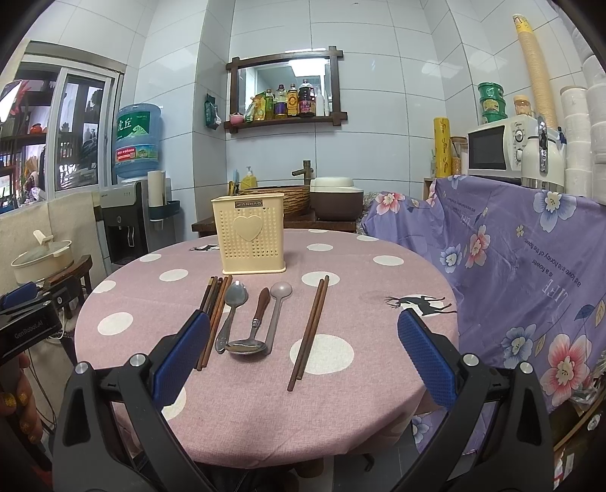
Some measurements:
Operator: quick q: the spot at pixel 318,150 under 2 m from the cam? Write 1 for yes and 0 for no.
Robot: 1
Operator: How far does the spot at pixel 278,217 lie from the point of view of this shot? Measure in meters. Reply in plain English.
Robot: Relative to the camera, the spot at pixel 278,217 sits at a depth of 0.44 m.
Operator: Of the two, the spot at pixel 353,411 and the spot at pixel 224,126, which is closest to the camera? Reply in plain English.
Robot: Of the spot at pixel 224,126 and the spot at pixel 353,411, the one nearer the lens is the spot at pixel 353,411.
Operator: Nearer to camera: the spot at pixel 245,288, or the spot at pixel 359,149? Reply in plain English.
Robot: In this photo, of the spot at pixel 245,288 and the spot at pixel 359,149, the one closer to the camera is the spot at pixel 245,288.
